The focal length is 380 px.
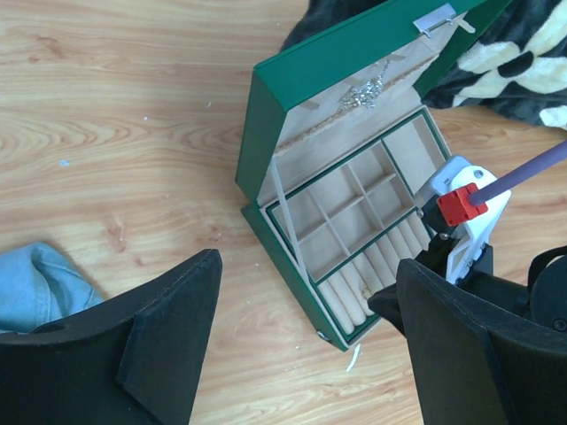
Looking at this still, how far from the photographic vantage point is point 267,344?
41.0cm

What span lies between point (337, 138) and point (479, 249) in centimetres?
18.1

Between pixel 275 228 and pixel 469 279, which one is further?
pixel 275 228

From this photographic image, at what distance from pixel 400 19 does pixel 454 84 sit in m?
0.230

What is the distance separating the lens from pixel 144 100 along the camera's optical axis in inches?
15.17

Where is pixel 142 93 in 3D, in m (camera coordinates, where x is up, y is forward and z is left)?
(0.117, 0.385, 0.138)

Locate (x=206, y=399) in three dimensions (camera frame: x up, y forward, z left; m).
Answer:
(-0.189, 0.388, 0.077)

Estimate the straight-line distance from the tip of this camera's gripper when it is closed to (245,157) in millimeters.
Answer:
161

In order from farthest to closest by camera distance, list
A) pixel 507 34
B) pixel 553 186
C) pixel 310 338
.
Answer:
pixel 553 186 > pixel 310 338 > pixel 507 34

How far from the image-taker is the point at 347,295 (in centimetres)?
38.2

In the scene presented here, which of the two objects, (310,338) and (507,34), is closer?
(507,34)

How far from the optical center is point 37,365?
0.053 m

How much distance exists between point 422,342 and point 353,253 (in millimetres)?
273

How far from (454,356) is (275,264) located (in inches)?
12.85

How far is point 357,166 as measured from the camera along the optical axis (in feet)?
1.305

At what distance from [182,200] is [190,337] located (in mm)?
288

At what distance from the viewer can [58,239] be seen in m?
0.356

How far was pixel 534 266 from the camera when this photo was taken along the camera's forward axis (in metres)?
0.185

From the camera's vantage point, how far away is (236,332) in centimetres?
40.1

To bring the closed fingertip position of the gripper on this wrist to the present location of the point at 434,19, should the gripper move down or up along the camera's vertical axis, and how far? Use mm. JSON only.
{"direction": "up", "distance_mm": 134}

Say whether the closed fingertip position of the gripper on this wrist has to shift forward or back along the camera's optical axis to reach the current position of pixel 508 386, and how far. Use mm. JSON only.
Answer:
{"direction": "back", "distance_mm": 85}

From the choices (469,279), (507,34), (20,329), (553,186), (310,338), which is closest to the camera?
(469,279)

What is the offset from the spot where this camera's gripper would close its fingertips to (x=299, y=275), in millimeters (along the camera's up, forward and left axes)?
(-40, 214, -6)

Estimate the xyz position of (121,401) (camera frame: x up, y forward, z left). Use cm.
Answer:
(-3.7, 7.6, 3.2)

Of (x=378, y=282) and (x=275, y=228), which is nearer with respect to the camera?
(x=275, y=228)

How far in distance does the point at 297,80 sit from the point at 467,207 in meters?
0.112

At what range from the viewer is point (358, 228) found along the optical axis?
400 millimetres
